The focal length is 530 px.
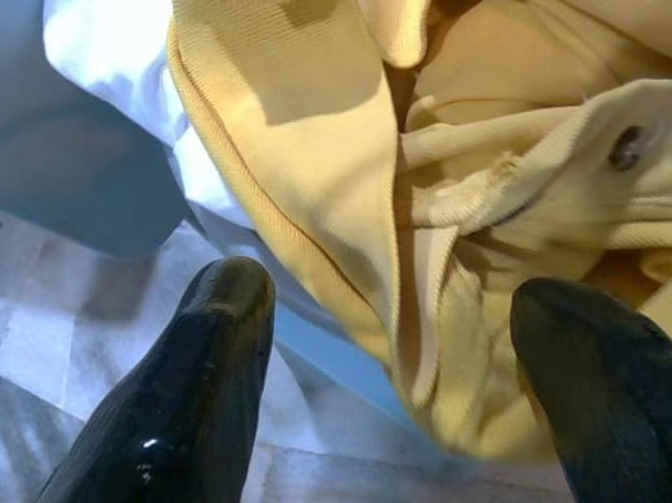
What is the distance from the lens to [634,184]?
117 millimetres

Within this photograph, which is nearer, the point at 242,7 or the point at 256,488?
the point at 242,7

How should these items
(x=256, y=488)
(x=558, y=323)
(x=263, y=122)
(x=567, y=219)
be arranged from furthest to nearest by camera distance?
(x=256, y=488) → (x=263, y=122) → (x=567, y=219) → (x=558, y=323)

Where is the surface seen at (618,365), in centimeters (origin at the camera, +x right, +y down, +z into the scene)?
(3.7, 1.5, 6.6)

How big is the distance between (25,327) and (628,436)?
98.6 centimetres

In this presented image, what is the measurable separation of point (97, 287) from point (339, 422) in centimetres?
46.3

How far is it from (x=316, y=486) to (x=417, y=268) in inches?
27.35

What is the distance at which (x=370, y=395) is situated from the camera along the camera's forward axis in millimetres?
510

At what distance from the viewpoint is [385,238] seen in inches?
4.55

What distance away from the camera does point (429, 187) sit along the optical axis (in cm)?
12.5

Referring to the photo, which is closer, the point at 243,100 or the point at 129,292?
the point at 243,100

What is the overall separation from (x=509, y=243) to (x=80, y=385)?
34.36 inches

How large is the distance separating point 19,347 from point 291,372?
1.497ft

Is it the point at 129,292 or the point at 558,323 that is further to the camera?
the point at 129,292

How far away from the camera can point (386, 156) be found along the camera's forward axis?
0.12 meters

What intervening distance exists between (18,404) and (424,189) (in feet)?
3.03

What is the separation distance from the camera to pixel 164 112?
0.689 ft

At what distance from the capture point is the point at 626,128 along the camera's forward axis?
0.11 meters

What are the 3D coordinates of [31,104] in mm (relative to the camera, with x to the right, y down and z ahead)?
(-154, -74, 275)

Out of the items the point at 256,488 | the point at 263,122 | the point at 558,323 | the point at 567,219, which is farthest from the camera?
the point at 256,488

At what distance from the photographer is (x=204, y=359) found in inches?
2.63

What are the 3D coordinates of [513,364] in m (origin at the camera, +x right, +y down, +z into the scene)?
(0.038, 0.024, 0.109)

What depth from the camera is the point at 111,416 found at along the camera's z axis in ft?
0.20
